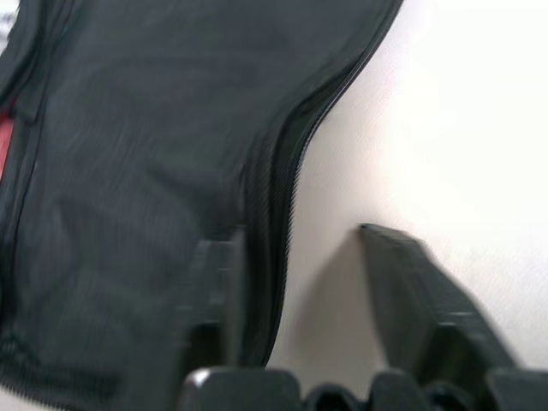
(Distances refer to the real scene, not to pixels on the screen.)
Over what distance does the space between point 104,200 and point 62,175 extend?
0.099 feet

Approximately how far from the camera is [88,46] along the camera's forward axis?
16.6 centimetres

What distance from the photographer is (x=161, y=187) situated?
0.400 feet

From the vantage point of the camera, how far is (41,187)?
14.4 cm

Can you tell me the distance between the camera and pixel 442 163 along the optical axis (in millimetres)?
110

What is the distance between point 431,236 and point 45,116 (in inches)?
6.91

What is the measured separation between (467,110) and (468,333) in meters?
0.082

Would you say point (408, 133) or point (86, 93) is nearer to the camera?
point (408, 133)

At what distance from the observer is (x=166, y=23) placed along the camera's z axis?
0.500ft

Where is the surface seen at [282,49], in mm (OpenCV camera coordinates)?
(3, -61, 129)

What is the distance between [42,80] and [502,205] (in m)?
0.206

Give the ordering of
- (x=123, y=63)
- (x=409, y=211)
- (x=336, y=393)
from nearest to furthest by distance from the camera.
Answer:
(x=336, y=393), (x=409, y=211), (x=123, y=63)

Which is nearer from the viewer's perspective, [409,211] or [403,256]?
[403,256]

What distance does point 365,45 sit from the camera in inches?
4.82

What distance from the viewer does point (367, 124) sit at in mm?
117

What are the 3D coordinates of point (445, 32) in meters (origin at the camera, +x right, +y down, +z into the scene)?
(0.062, -0.064, 0.121)

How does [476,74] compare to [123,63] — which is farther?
[123,63]

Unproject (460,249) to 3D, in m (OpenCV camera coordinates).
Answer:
(0.057, 0.013, 0.103)

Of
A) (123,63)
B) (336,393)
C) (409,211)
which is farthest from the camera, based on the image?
(123,63)

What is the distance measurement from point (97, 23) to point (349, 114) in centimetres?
13.9

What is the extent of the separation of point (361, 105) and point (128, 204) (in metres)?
0.092

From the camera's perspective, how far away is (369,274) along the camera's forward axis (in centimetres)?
10.1

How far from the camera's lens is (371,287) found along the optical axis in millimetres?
99
